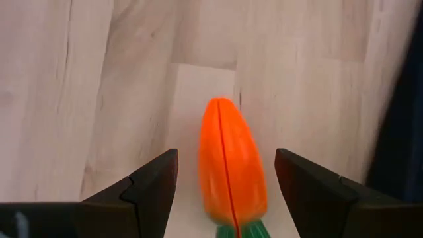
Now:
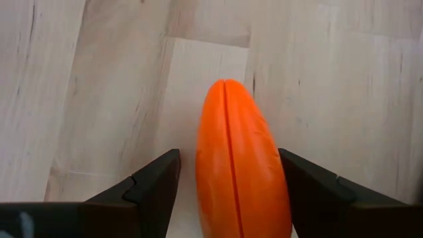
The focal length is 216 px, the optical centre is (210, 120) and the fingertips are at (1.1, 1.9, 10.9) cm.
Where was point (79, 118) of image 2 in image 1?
[106, 127]
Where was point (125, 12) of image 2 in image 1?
[139, 44]
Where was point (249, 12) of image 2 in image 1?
[235, 43]
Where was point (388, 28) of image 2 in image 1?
[342, 54]
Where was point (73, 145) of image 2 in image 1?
[102, 149]
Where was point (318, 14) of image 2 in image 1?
[289, 43]
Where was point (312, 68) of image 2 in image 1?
[284, 85]
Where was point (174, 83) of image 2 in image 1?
[179, 98]
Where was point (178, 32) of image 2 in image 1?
[180, 59]
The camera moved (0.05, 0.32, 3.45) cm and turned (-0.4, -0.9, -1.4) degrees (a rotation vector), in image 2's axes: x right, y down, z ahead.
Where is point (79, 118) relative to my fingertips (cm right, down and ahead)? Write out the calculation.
Same point in image 1: (106, 127)
Lens distortion: small
Corrected for the turn = (106, 127) rotated by (0.4, 0.9, 1.4) degrees = (110, 123)
Parallax in x = 110 − 79 = 31 px
Pixels from centre = 110 − 210 = -100 px
Depth = (focal length × move right − pixels from centre × move ahead) ÷ parallax = (216 × 0.05 − (-100) × 3.45) ÷ 31 = (10.8 − (-345)) ÷ 31 = 355.8 ÷ 31 = 11.5 cm
Right of the camera = (x − centre x) × depth ÷ focal length = (79 − 210) × 11.5 ÷ 216 = -7.0 cm
Down from the camera = (y − centre y) × depth ÷ focal length = (118 − 120) × 11.5 ÷ 216 = -0.1 cm
From the fingertips = (right, down, depth) − fingertips = (-7.0, -0.1, 11.5) − (1.1, 1.9, 10.9) = (-8.1, -2.0, 0.6) cm
Is that point where the fingertips would close? no
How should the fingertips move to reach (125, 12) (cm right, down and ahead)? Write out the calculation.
Same point in image 1: (139, 44)
Lens distortion: small
Corrected for the turn = (139, 44) rotated by (0.4, 0.9, 1.4) degrees = (144, 41)
Parallax in y = 41 − 12 = 29 px
Pixels from centre = 41 − 120 = -79 px
Depth = (focal length × move down − pixels from centre × move ahead) ÷ parallax = (216 × 0.32 − (-79) × 3.45) ÷ 29 = (69.12 − (-272.55)) ÷ 29 = 341.67 ÷ 29 = 11.8 cm
Right of the camera = (x − centre x) × depth ÷ focal length = (125 − 210) × 11.8 ÷ 216 = -4.6 cm
Down from the camera = (y − centre y) × depth ÷ focal length = (12 − 120) × 11.8 ÷ 216 = -5.9 cm
From the fingertips = (right, down, depth) − fingertips = (-4.6, -5.9, 11.8) − (1.1, 1.9, 10.9) = (-5.7, -7.8, 0.9) cm
Is that point where the fingertips would close? no
